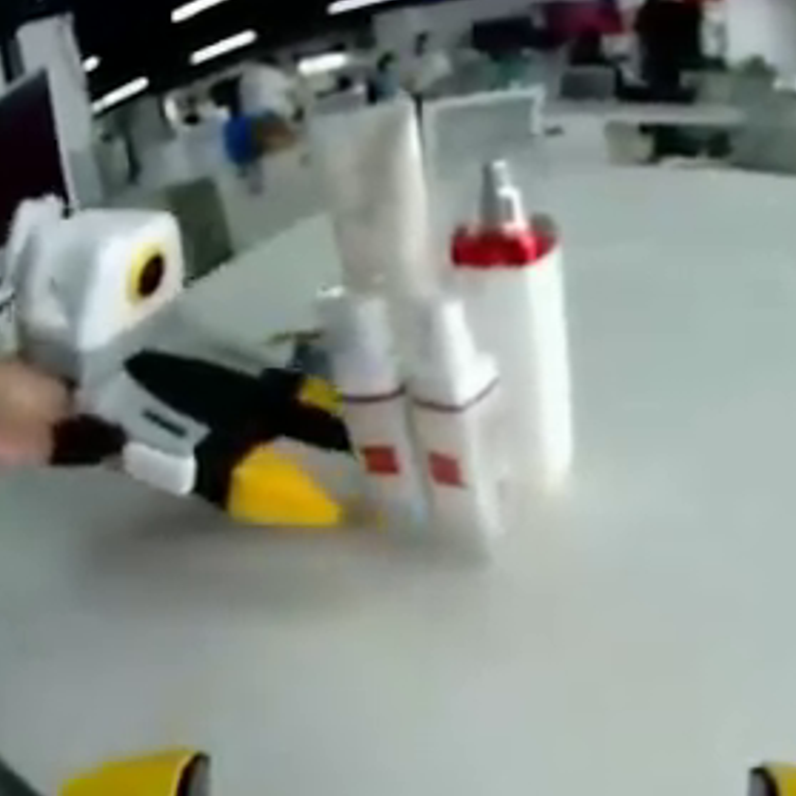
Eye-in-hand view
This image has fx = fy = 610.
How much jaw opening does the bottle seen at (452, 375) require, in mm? 28
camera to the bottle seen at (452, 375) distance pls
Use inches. 8.2
